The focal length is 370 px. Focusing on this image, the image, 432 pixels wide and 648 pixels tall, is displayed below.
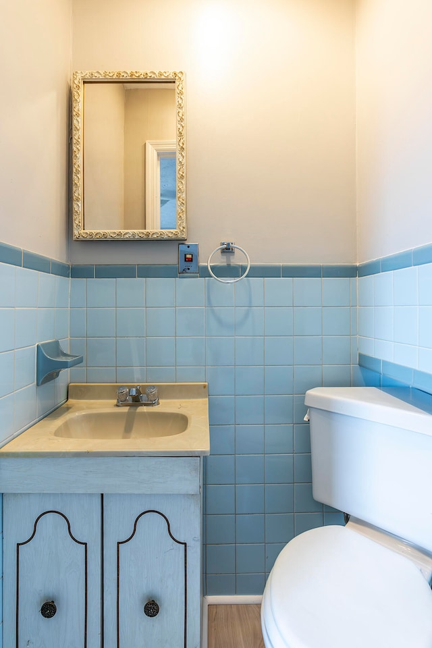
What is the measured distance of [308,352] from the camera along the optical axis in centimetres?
149

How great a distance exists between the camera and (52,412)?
4.29 ft

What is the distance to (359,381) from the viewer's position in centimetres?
149

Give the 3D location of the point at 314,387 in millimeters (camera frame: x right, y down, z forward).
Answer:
(397, 256, 1475)

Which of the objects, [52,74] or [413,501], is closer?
[413,501]

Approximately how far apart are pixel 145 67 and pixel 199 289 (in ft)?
2.97

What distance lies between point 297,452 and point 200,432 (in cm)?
58

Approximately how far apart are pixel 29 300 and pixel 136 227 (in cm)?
51

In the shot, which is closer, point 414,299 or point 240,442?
point 414,299

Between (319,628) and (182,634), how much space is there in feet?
1.37

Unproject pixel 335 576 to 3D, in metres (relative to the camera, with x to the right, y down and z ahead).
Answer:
(0.29, 0.62, 0.91)

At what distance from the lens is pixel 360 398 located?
1.22 meters

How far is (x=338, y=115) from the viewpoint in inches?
58.5

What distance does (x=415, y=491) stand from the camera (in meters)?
1.05

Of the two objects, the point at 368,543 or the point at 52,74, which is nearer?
the point at 368,543

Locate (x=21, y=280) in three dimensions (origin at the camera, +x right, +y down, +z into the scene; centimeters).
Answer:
(-57, -13, 107)

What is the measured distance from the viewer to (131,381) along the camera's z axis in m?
1.47

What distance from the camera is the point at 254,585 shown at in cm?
147

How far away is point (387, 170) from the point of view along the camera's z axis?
1.27 meters

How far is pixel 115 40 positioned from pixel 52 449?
1.53 meters

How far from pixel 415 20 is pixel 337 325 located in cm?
100
